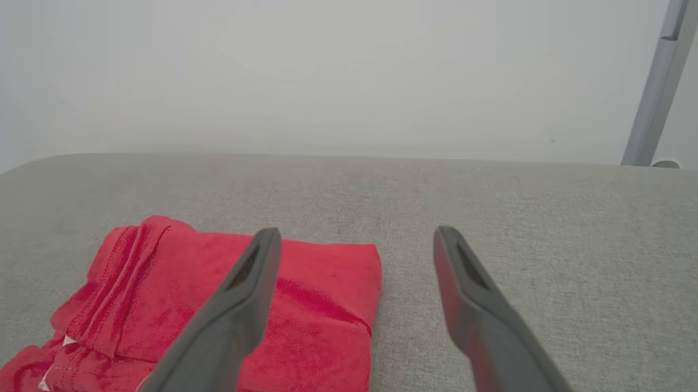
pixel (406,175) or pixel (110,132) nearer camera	pixel (406,175)
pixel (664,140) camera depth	59.4 centimetres
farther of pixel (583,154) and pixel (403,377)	pixel (583,154)
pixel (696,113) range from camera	56.1 centimetres
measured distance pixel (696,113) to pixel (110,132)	106.4 centimetres
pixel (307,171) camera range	44.4 centimetres
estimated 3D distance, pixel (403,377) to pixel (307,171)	26.5 centimetres
